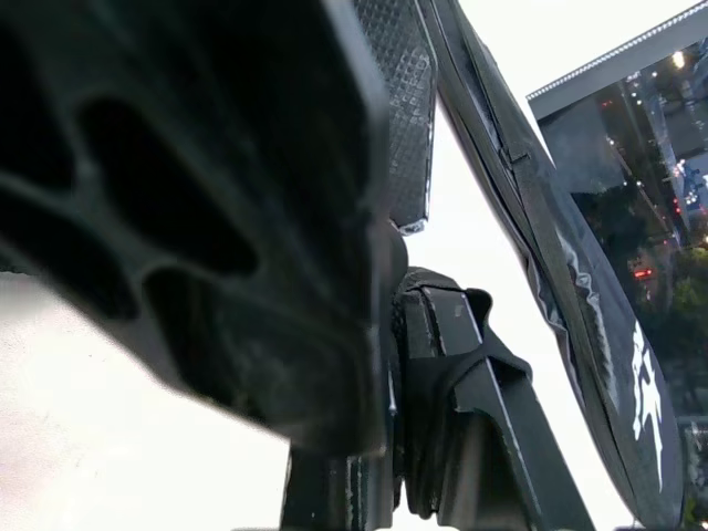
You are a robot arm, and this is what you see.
| the point at (x=102, y=502) camera depth | 136 mm |
| farther one between the point at (x=615, y=297) and the point at (x=550, y=219) | the point at (x=615, y=297) |
| more distant: the point at (x=608, y=451) or the point at (x=62, y=512) | the point at (x=608, y=451) |
